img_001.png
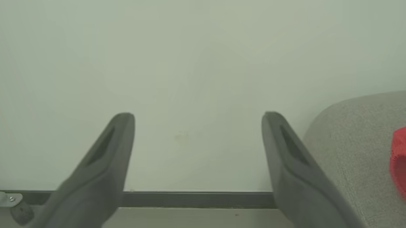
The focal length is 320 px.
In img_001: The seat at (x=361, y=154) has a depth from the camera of 38.4 centimeters.
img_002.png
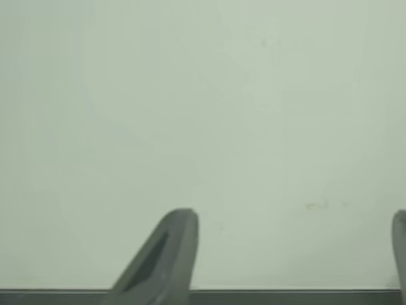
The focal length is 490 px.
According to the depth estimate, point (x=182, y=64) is 55.4 centimeters from the camera.
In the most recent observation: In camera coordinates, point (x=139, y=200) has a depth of 63.8 centimeters.
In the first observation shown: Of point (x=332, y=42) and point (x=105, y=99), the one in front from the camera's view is point (x=332, y=42).
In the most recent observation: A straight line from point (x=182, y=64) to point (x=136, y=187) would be 17.0 centimeters long.
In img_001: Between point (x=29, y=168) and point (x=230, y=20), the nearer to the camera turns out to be point (x=230, y=20).
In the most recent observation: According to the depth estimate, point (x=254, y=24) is 53.3 centimeters from the camera.
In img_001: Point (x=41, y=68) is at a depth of 67.1 centimeters.
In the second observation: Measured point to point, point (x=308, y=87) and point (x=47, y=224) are 37.0 centimeters apart.
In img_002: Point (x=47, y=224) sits 64.9 centimeters from the camera.
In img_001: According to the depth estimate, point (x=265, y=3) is 52.3 centimeters from the camera.
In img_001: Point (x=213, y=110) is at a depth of 64.9 centimeters.
